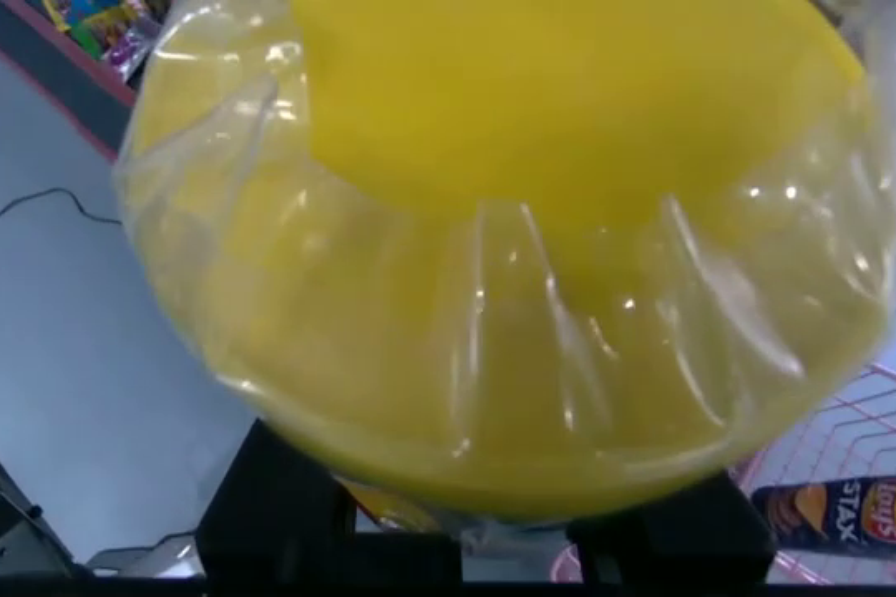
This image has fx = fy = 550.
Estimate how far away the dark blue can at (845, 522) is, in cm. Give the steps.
Physical size ≈ 6.1 cm
Edge pixels: (845, 480), (845, 554)
Size in the image = 554 - 480 = 74 px
Depth = focal length × physical size / size in the image = 550 × 6.1 / 74 = 45.3 cm
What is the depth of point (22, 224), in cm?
155.7
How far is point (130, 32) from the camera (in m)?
1.090
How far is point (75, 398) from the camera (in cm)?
134.7
